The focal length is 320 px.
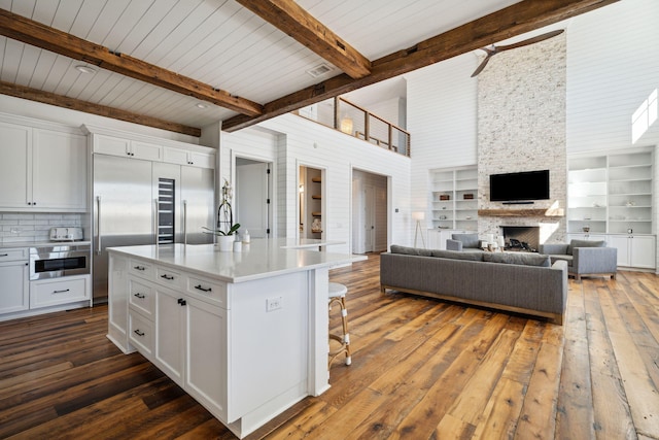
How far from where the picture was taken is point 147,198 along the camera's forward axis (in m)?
4.59

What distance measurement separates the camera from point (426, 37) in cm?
285

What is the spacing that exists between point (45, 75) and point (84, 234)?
1999 mm

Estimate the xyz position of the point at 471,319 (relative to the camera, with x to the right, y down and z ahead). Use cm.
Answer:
(167, 118, 373)

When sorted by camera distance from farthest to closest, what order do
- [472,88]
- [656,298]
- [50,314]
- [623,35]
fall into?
1. [472,88]
2. [623,35]
3. [656,298]
4. [50,314]

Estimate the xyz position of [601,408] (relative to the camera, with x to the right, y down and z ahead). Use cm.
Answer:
(170, 118, 197)

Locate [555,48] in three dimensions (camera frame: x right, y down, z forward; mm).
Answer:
(5598, -4234, 7816)

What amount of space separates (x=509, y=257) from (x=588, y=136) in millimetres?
5742

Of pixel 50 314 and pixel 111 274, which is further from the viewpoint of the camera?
pixel 50 314

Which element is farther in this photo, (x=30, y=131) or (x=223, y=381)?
(x=30, y=131)

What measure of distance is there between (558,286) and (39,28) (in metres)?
5.56

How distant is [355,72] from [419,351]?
2777 mm

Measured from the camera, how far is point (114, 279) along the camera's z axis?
2939 mm

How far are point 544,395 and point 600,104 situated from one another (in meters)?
8.06

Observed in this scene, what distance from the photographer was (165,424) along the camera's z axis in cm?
182

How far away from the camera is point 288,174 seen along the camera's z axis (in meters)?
6.11

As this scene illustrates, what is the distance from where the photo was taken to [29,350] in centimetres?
281

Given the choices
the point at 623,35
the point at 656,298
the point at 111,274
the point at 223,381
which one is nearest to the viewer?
the point at 223,381

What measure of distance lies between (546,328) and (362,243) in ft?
23.6

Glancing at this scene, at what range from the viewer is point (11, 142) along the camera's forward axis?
3.70 m

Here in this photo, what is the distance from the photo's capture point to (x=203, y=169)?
5.19 metres

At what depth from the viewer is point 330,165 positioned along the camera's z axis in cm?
704

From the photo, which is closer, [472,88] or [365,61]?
[365,61]
